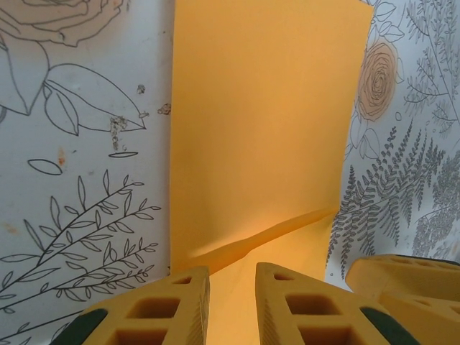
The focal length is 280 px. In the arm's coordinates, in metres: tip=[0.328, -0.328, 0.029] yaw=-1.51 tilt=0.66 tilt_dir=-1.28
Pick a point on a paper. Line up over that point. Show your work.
Paper: at (266, 71)
Where the gripper would land: (206, 255)
Offset right in the picture ≈ 0.028 m
Offset up in the picture ≈ 0.065 m
Picture right, in the arm's axes = (cos(yaw), sin(yaw)) = (cos(-1.51), sin(-1.51)) = (0.061, -0.998)
Picture up, in the arm's axes = (-sin(yaw), cos(yaw)) = (0.998, 0.061)
Move = offset right × picture right + offset up × picture up = 0.028 × (0.061, -0.998) + 0.065 × (0.998, 0.061) = (0.067, -0.024) m
Target = tip + move = (0.328, -0.328) + (0.067, -0.024) = (0.395, -0.352) m
Distance to move = √(0.067² + (-0.024)²) = 0.071 m
Lined up already (within 0.02 m)? 0.071 ≥ 0.02, so no
